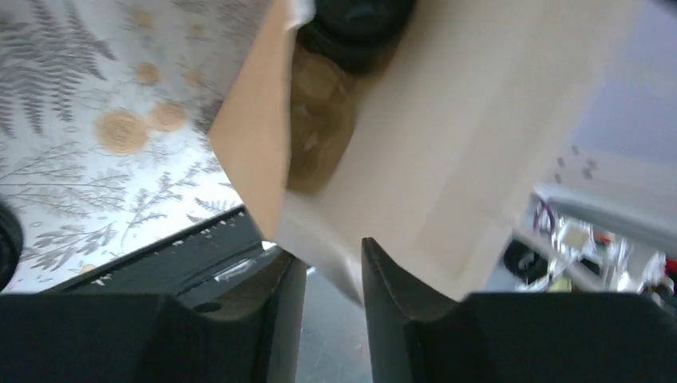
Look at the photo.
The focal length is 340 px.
What depth would a depth sensor at the camera report for pixel (215, 104) (cm)? Leave out the unit.
=> 33.9
What is the true 3D distance from pixel (113, 144) to pixel (178, 94) (cm)? Leave out the unit.
=> 7.3
At what distance from the camera does pixel (113, 144) appear (cm)? Leave out the unit.
=> 30.6
